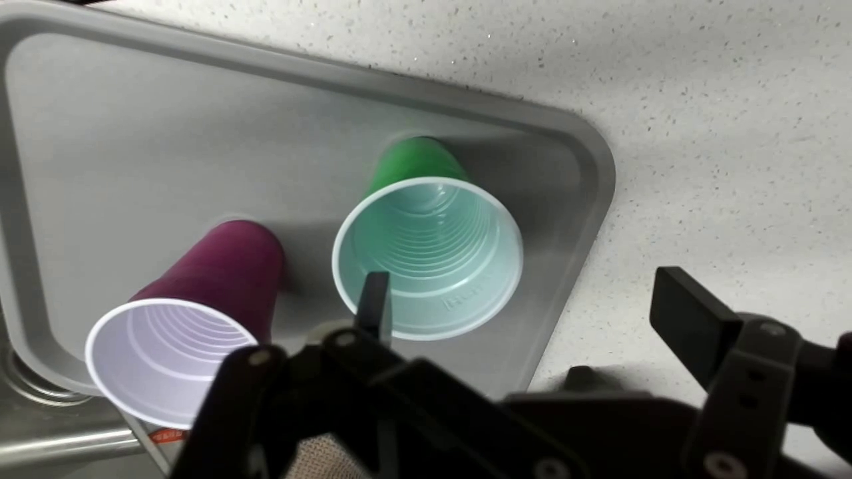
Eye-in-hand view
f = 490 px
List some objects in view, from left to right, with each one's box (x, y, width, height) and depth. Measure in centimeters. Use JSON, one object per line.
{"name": "gray tray", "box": [0, 1, 615, 395], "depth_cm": 31.8}
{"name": "metal sink", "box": [0, 315, 144, 156], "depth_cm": 62.1}
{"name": "purple plastic cup", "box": [85, 220, 200, 209], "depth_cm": 29.5}
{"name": "green plastic cup", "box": [332, 137, 191, 204], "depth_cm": 29.8}

